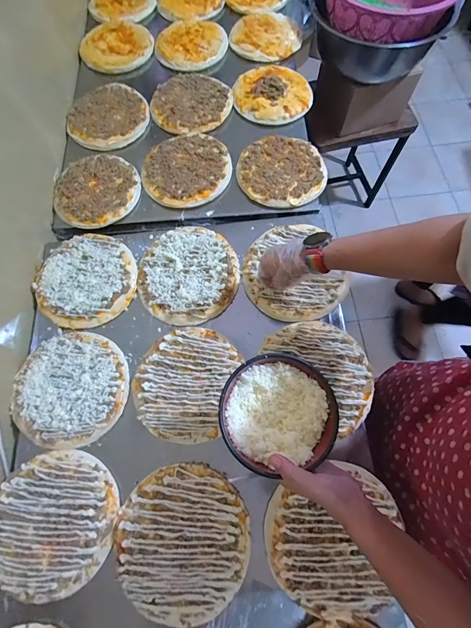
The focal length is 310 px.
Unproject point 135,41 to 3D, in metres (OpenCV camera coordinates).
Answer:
(-0.296, -0.809, 0.934)

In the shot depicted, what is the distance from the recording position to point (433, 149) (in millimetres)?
1757

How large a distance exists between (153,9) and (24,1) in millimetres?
412

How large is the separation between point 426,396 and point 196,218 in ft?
1.86

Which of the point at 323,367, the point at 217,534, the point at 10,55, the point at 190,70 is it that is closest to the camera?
the point at 217,534

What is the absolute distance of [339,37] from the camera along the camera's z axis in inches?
32.94

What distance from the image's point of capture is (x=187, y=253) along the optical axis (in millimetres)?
631

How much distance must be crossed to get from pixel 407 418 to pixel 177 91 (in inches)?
36.56

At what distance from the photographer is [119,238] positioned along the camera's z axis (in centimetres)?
67.9

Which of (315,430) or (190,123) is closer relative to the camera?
(315,430)

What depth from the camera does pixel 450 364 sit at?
533 millimetres

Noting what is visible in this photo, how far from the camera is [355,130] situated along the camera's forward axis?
3.808 feet

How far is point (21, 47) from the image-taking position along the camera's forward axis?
72.4cm

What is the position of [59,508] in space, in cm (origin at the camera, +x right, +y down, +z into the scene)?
(-28.1, 31.2, 50.3)

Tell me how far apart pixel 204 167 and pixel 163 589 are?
78.8cm

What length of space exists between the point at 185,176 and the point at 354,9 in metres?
0.62

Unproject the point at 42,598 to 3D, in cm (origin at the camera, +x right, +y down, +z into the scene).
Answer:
(-28.1, 41.4, 45.8)

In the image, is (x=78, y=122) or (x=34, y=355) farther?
(x=78, y=122)

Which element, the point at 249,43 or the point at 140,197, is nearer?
the point at 140,197

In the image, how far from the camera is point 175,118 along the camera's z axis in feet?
2.61

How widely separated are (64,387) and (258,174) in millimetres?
589

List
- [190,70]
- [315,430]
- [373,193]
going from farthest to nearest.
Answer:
[373,193] > [190,70] > [315,430]

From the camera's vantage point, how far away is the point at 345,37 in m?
0.82
